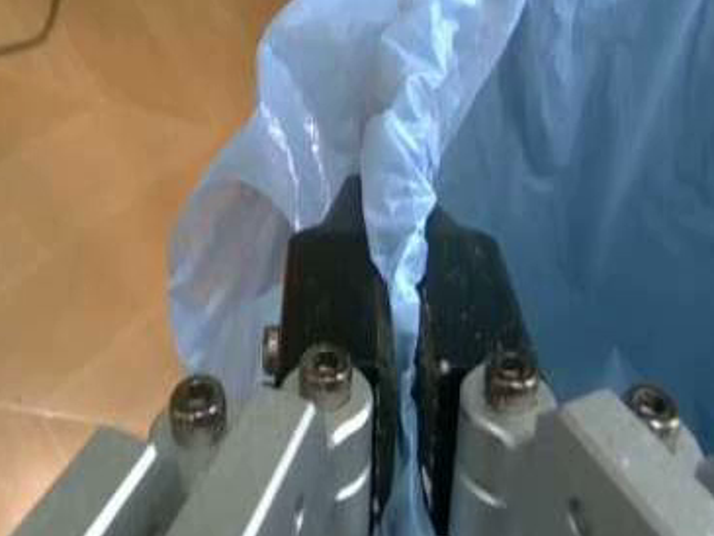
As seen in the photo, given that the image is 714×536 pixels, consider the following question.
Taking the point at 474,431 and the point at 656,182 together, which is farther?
the point at 656,182

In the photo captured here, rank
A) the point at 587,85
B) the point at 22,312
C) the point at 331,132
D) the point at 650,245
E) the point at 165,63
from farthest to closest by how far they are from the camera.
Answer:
the point at 165,63, the point at 22,312, the point at 650,245, the point at 587,85, the point at 331,132

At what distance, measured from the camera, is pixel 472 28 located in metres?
0.124

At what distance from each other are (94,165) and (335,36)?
0.931 meters

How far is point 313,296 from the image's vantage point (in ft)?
0.326

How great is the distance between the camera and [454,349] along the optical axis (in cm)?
9.2

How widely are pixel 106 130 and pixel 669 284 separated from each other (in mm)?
944

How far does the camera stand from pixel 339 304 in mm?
98

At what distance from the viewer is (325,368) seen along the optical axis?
3.51 inches

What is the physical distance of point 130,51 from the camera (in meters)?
1.058

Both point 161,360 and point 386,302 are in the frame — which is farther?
point 161,360

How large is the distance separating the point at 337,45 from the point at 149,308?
33.50 inches

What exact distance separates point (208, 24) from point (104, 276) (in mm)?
420

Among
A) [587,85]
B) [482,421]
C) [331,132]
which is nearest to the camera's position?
[482,421]

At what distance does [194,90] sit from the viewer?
1.076 m

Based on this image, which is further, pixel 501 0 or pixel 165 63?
pixel 165 63

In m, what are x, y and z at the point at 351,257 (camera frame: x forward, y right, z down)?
(0.104, -0.001, -0.001)

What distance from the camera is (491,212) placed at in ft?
0.678

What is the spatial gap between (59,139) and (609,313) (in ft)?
3.057

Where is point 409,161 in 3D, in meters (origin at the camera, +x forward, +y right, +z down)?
(0.107, 0.009, -0.014)

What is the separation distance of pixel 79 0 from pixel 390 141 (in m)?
1.117

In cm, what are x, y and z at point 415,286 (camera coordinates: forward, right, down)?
(10.3, 0.9, 0.2)

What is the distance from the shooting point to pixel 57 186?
3.064ft
